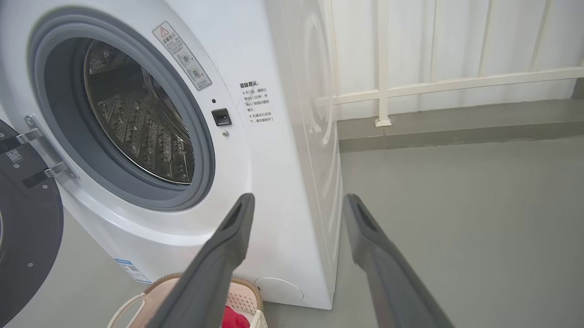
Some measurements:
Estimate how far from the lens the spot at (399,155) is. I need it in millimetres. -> Roughly 999 millimetres.
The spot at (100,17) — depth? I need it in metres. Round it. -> Roughly 0.27 metres.
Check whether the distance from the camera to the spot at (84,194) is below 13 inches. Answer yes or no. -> No.
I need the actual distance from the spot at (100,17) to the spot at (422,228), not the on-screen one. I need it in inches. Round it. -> Roughly 31 inches.
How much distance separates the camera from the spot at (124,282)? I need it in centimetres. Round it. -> Roughly 72 centimetres.
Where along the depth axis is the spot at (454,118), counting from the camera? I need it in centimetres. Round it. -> Roughly 104 centimetres.
